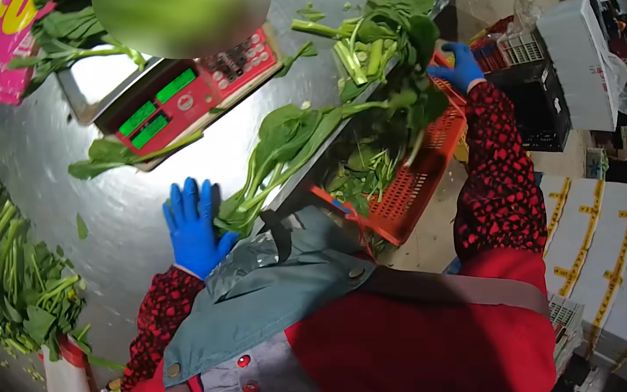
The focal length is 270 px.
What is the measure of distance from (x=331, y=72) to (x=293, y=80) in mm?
73

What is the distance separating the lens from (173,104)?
35.0 cm

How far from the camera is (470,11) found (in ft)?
4.16

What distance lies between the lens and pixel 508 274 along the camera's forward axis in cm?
17.6

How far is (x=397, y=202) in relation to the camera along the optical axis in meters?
0.83

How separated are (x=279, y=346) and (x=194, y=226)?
0.27 m

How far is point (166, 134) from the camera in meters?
0.37

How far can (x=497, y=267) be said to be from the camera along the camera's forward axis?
0.19 m

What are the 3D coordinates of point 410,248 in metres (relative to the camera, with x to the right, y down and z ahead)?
(0.559, 0.300, 1.454)

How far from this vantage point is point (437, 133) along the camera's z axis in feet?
2.69

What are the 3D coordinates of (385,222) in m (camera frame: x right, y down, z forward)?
(0.223, 0.083, 0.807)

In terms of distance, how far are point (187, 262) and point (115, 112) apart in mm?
260

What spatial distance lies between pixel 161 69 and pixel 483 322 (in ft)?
1.49

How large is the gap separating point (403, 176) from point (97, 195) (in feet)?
2.81

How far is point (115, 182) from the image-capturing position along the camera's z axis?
0.38 metres

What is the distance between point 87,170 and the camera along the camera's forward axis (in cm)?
34.7

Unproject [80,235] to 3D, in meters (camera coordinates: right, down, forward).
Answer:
(-0.439, 0.080, 0.359)

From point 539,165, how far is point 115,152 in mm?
2462
